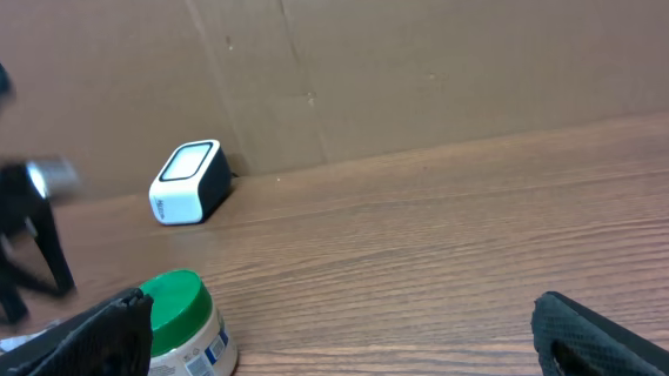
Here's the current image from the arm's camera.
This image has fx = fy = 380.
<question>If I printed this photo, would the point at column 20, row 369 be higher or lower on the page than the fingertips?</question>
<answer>The point at column 20, row 369 is lower in the photo.</answer>
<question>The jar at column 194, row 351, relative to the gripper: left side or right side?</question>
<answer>Left!</answer>
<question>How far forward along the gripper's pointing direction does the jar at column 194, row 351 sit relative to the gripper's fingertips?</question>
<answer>Estimated 12.3 cm.</answer>
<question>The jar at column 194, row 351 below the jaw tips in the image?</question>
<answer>Yes.</answer>
